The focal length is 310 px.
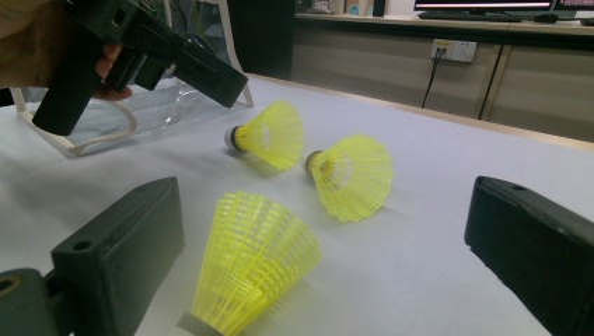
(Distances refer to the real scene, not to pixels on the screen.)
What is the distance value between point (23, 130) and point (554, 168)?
600 mm

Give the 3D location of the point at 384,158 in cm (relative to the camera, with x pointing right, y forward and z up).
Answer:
(6.8, 23.4, 0.7)

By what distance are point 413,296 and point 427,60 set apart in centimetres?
143.0

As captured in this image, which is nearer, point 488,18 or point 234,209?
point 234,209

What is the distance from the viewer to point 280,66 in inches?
55.08

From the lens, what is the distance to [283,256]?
0.15m

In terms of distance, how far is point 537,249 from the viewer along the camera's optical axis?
7.3 cm

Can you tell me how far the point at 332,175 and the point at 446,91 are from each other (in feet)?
4.40

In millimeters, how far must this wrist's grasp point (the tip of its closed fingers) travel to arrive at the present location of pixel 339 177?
159

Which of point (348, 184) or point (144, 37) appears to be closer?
point (144, 37)

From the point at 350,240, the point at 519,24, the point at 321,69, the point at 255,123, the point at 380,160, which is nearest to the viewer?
the point at 350,240

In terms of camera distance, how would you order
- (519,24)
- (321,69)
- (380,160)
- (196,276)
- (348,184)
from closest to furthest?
(196,276) → (380,160) → (348,184) → (519,24) → (321,69)

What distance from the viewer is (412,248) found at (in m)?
0.20

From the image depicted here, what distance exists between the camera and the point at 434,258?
0.20 m

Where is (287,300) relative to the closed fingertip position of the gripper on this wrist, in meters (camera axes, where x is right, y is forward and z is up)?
(-0.014, 0.056, -0.067)

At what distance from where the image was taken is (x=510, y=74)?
1220mm

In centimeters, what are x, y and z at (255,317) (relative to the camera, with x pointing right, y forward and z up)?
(-2.0, 14.8, -7.3)

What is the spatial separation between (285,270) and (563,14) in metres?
1.66

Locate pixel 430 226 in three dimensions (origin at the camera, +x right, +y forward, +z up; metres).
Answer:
(0.099, 0.224, -0.043)

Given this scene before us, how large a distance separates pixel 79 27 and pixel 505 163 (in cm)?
39.5

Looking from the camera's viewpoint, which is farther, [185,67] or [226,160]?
[226,160]

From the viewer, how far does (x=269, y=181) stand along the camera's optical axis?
27.9 cm

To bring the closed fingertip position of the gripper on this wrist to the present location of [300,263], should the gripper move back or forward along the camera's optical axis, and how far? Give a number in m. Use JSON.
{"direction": "forward", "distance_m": 0.040}

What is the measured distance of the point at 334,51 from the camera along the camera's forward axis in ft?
5.39

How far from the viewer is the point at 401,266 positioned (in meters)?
0.19

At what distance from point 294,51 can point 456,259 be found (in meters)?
1.77

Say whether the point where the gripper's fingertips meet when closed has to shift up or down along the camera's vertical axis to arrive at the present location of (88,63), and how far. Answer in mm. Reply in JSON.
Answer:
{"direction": "up", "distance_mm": 81}
